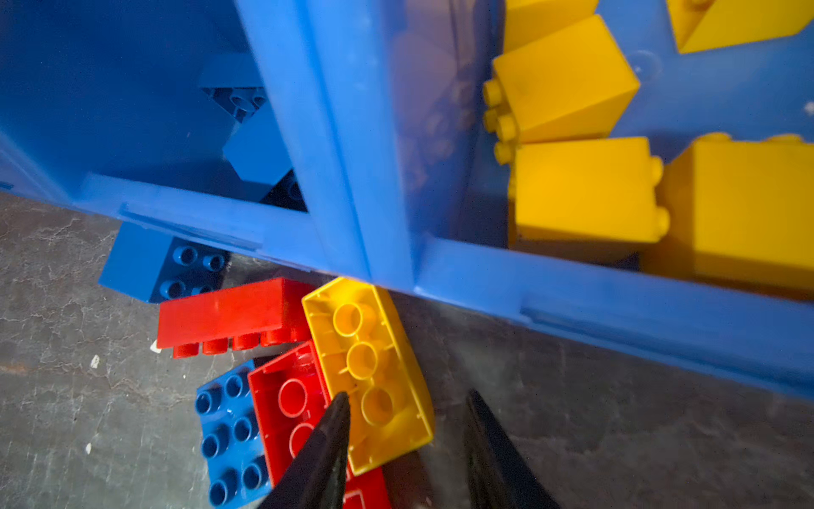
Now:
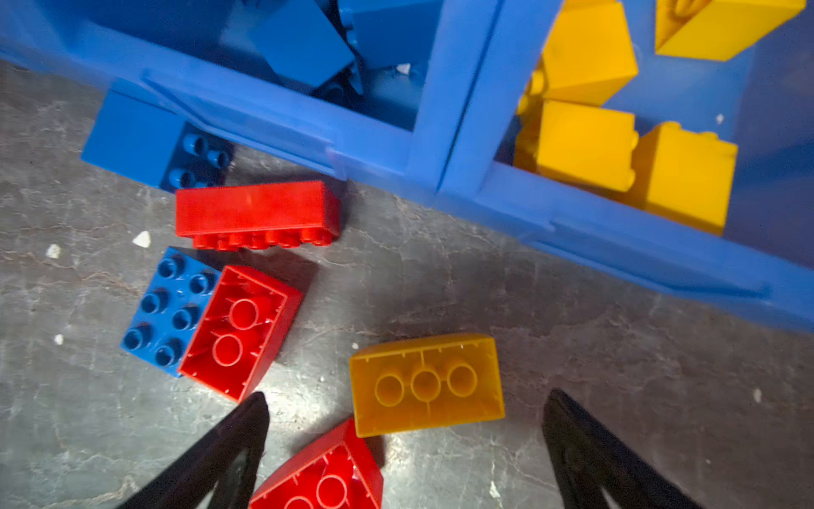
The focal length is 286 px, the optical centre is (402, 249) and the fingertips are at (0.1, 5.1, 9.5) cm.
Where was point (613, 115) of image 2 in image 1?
[615, 144]
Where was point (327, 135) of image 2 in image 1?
[258, 237]
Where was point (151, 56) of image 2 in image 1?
[126, 191]
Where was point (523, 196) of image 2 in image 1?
[480, 279]
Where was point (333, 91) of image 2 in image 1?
[295, 185]
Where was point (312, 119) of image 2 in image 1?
[245, 224]
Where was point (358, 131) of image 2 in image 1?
[284, 227]
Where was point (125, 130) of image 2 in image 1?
[130, 253]
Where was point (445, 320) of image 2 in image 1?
[447, 428]
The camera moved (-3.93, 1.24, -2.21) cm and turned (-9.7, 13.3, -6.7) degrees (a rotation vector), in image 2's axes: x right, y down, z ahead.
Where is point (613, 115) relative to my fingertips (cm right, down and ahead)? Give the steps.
Same point in image 1: (615, 144)
Lens distortion: small
Without the rotation = (615, 144) rotated by (9.7, -13.3, 6.7) degrees = (548, 125)
Parallax in x = 548 - 613 = -65 px
Pixels from centre = 548 - 402 = 146 px
Depth = (focal length × move right - pixels from centre × move ahead) / parallax = (286 × (-3.93) - 146 × (-2.21)) / (-65) = (-1123.98 - (-322.66)) / (-65) = -801.32 / (-65) = 12.3 cm
Right of the camera ≈ 9.1 cm
Down from the camera ≈ -5.4 cm
Offset = (right, down, depth) - fingertips = (9.1, -5.4, 12.3) - (0.1, 5.1, 9.5) = (9.0, -10.5, 2.8) cm
Between the fingers? no
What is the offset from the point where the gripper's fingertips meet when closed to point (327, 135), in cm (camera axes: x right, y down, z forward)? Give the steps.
Same point in image 1: (258, 237)
Lens distortion: small
Without the rotation = (258, 237) rotated by (9.7, -13.3, 6.7) degrees = (162, 157)
Parallax in x = 162 - 327 = -165 px
Pixels from centre = 162 - 402 = -240 px
Depth = (focal length × move right - pixels from centre × move ahead) / parallax = (286 × (-3.93) - (-240) × (-2.21)) / (-165) = (-1123.98 - 530.4) / (-165) = -1654.38 / (-165) = 10.0 cm
Right of the camera ≈ -2.6 cm
Down from the camera ≈ -3.7 cm
Offset = (right, down, depth) - fingertips = (-2.6, -3.7, 10.0) - (0.1, 5.1, 9.5) = (-2.7, -8.8, 0.5) cm
Between the fingers? no
